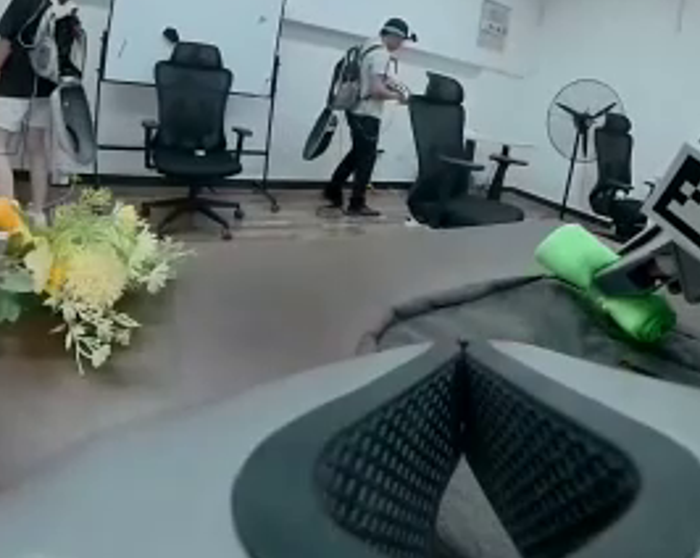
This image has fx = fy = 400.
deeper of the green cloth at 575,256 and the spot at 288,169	spot at 288,169
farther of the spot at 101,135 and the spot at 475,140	spot at 475,140
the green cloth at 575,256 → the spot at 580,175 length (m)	3.79
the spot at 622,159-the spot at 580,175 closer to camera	spot at 622,159
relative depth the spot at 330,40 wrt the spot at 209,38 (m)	0.54
